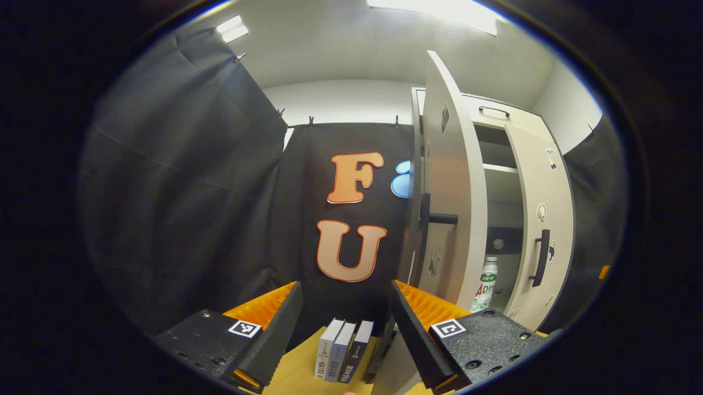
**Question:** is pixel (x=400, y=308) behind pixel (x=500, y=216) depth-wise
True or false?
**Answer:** False

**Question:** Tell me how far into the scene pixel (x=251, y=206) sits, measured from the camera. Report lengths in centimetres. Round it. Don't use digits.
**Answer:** Sixty-six centimetres

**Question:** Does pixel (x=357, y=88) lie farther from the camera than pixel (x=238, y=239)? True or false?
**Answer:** True

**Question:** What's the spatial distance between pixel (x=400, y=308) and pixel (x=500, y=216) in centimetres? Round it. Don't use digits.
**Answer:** Seventy centimetres

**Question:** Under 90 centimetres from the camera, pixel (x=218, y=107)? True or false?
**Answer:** True

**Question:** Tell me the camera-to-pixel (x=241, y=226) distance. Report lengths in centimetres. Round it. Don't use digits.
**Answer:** Sixty centimetres

